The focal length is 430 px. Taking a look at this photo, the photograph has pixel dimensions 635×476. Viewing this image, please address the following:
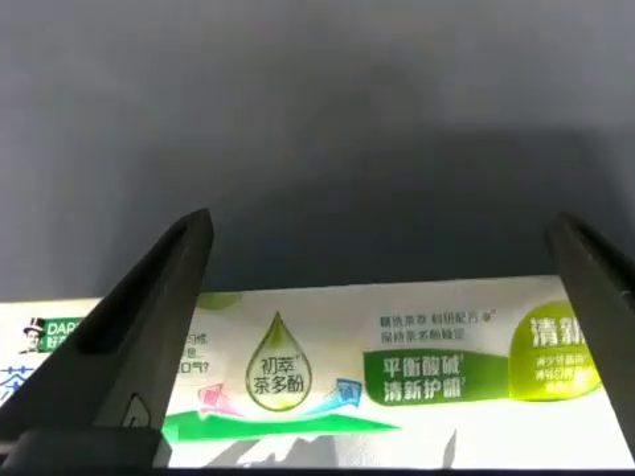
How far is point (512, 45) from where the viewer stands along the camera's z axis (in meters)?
0.18

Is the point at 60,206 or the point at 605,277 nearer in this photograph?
the point at 605,277

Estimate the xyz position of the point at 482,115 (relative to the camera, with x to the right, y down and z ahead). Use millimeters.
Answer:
(69, -51, 177)

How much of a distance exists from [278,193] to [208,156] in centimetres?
3.3

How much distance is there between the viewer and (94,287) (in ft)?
0.56

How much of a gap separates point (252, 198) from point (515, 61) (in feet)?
0.42

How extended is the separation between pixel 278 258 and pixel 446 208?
7.0cm

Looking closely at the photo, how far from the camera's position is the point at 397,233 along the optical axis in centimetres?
16.9

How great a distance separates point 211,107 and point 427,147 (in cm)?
9.1

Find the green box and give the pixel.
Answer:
(429,370)

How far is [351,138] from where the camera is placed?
0.18 meters

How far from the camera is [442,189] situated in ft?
0.56

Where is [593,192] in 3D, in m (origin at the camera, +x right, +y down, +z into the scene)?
(0.113, -0.019, 0.169)

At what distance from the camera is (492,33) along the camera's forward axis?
184mm

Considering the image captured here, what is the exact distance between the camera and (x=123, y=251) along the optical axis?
172 mm

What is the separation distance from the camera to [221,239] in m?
0.17

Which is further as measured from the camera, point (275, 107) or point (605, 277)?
point (275, 107)
